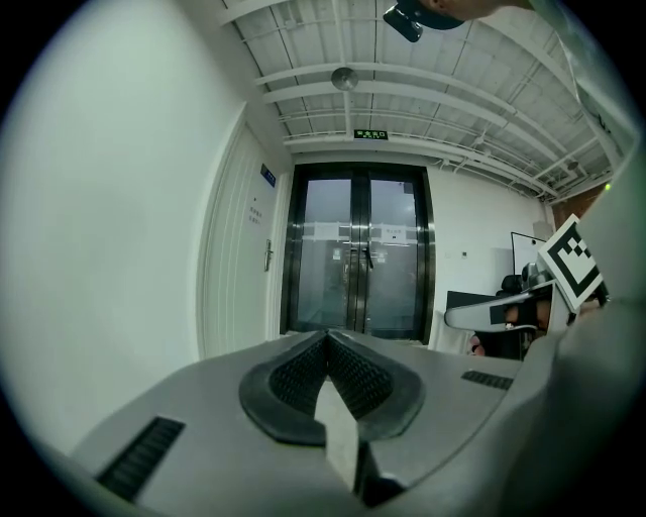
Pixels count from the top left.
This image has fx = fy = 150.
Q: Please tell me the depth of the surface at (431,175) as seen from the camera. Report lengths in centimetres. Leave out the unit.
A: 173.0
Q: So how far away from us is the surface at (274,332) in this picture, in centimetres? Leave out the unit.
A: 164.2
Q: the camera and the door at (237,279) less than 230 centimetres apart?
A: Yes
